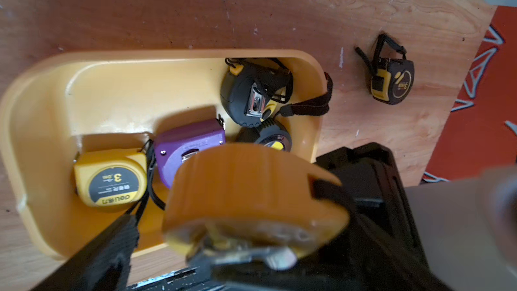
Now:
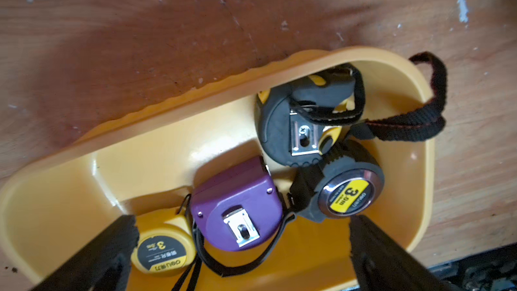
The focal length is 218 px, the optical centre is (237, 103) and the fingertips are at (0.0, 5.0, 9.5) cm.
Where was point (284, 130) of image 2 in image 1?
[245, 96]
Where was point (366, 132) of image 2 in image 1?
[288, 112]
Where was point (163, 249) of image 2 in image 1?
[118, 182]
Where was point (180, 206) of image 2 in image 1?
[140, 148]
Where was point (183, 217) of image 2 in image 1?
[144, 155]
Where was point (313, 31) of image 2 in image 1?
[270, 42]
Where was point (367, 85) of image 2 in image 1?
[294, 84]
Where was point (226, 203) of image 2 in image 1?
[188, 146]
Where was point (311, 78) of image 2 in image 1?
[268, 68]
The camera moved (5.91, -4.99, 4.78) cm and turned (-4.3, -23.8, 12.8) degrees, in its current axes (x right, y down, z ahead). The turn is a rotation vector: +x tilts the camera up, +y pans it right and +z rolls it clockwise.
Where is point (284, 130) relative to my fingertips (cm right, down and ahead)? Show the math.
Same point in image 1: (245, 96)
Lens distortion: small
Without the rotation = (245, 96) rotated by (4.3, 23.8, -12.8) degrees = (338, 65)
Shift in y = 65 − 130 = -65 px
Pixels from centre = 65 − 103 = -38 px
Depth = (focal length × move down − pixels from centre × move ahead) ÷ shift = (218 × (-4.99) − (-38) × 4.78) ÷ (-65) = (-1087.82 − (-181.64)) ÷ (-65) = -906.18 ÷ (-65) = 13.9 cm
Right of the camera = (x − centre x) × depth ÷ focal length = (284 − 237) × 13.9 ÷ 218 = 3.0 cm
Down from the camera = (y − centre y) × depth ÷ focal length = (130 − 103) × 13.9 ÷ 218 = 1.7 cm
Offset = (right, down, depth) − fingertips = (3.0, 1.7, 13.9) − (0.0, 5.0, 9.5) = (3.0, -3.3, 4.4) cm
Between the fingers? no
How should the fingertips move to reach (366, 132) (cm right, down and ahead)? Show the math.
Same point in image 1: (288, 112)
Lens distortion: small
Without the rotation = (288, 112) rotated by (4.3, 23.8, -12.8) degrees = (399, 70)
Shift in y = 70 − 132 = -62 px
Pixels from centre = 70 − 103 = -33 px
Depth = (focal length × move down − pixels from centre × move ahead) ÷ shift = (218 × (-4.99) − (-33) × 4.78) ÷ (-62) = (-1087.82 − (-157.74)) ÷ (-62) = -930.08 ÷ (-62) = 15.0 cm
Right of the camera = (x − centre x) × depth ÷ focal length = (366 − 237) × 15.0 ÷ 218 = 8.9 cm
Down from the camera = (y − centre y) × depth ÷ focal length = (132 − 103) × 15.0 ÷ 218 = 2.0 cm
Offset = (right, down, depth) − fingertips = (8.9, 2.0, 15.0) − (0.0, 5.0, 9.5) = (8.9, -3.0, 5.5) cm
Between the fingers? no
